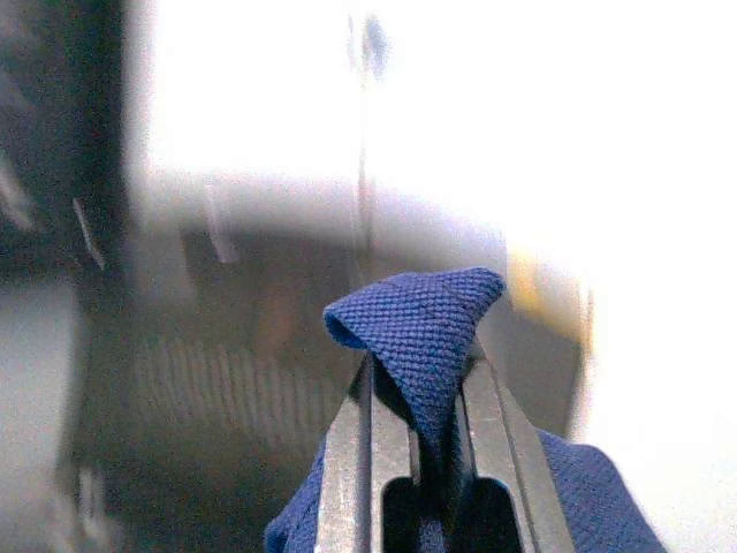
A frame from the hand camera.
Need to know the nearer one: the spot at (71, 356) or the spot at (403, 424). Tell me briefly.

That would be the spot at (403, 424).

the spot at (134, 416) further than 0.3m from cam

yes

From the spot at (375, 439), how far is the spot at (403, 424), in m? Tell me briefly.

0.005m

